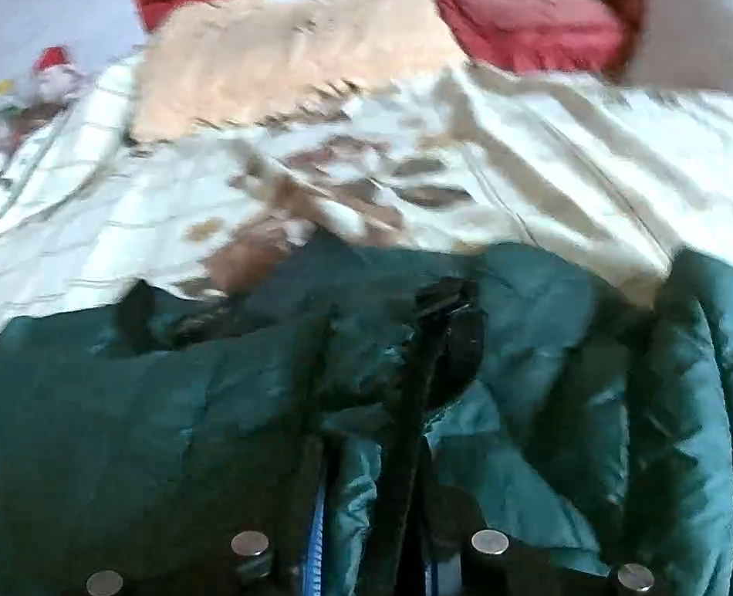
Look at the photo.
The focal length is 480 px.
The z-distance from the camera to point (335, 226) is 35.9 cm.
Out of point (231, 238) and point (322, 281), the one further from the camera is point (231, 238).
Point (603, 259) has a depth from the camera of 27.3 cm.
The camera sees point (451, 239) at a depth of 33.4 cm.
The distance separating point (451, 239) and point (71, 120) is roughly 91.5 cm.
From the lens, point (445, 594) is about 6.4 cm away.
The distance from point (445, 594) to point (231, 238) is 37.8 cm.
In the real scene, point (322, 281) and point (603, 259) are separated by 17.5 cm, point to point.
